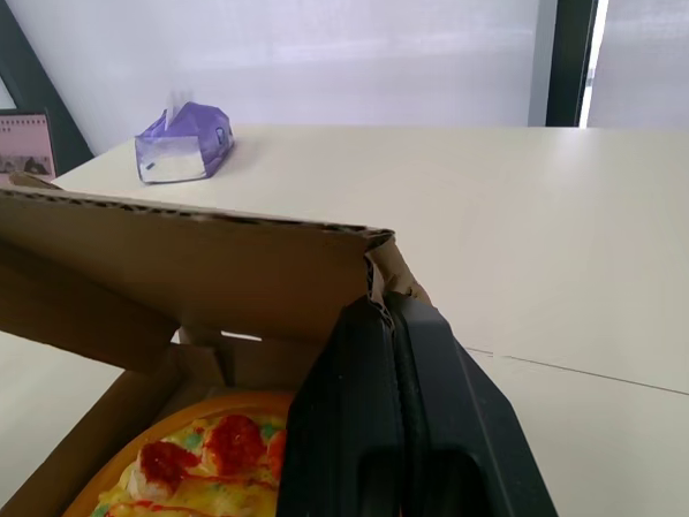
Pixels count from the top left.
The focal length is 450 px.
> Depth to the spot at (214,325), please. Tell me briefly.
I'd estimate 25.4 cm.
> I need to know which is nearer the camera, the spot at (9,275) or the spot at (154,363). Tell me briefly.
It looks like the spot at (9,275) is nearer.
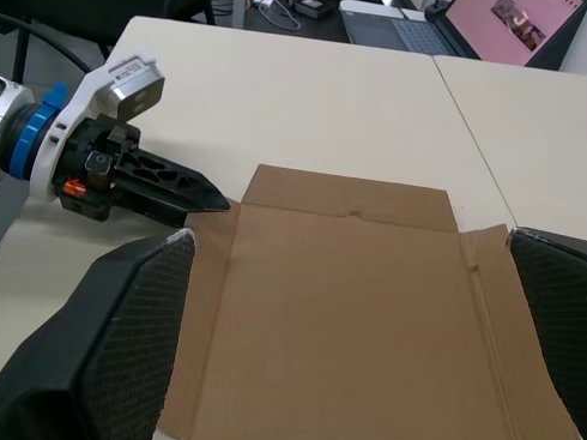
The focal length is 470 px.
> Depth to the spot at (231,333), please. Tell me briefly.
I'd estimate 29.7 cm.
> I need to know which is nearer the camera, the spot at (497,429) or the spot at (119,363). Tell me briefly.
It looks like the spot at (119,363) is nearer.
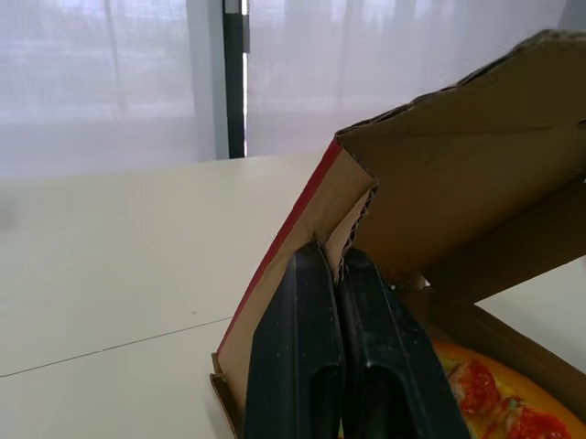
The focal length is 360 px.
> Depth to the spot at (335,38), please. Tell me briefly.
I'd estimate 77.9 cm.
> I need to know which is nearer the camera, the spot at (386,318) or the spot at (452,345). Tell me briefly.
It looks like the spot at (386,318) is nearer.
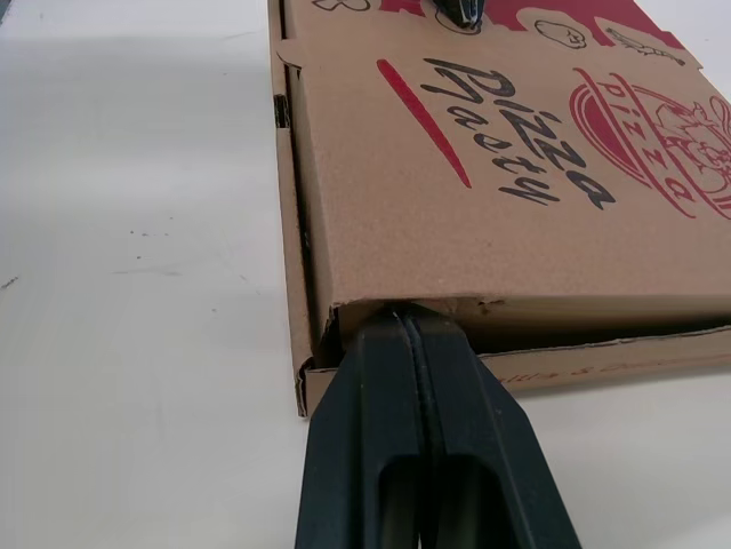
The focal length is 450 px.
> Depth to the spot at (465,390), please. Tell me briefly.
I'd estimate 6.6 cm.
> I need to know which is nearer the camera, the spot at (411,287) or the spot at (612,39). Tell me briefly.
It looks like the spot at (411,287) is nearer.
